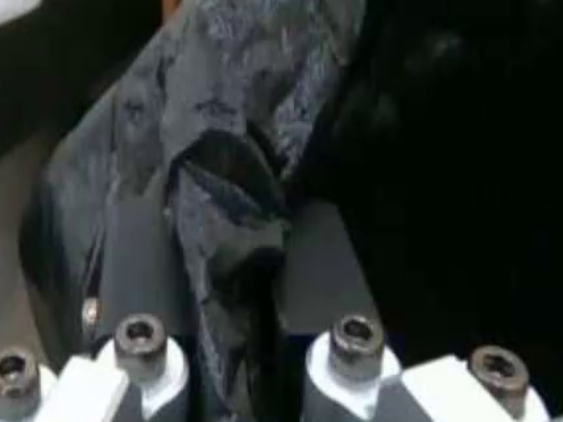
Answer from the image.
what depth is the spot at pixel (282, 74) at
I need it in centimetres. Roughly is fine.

Around 12 centimetres.

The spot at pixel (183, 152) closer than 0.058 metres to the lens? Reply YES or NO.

NO

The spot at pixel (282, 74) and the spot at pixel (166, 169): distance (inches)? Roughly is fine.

I get 1 inch.

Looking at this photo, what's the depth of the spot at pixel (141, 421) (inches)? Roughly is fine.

It's roughly 4 inches from the lens.

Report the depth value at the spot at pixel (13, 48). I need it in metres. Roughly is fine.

It's 0.57 metres away.

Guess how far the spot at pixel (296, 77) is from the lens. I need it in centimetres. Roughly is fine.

Maybe 12 centimetres.

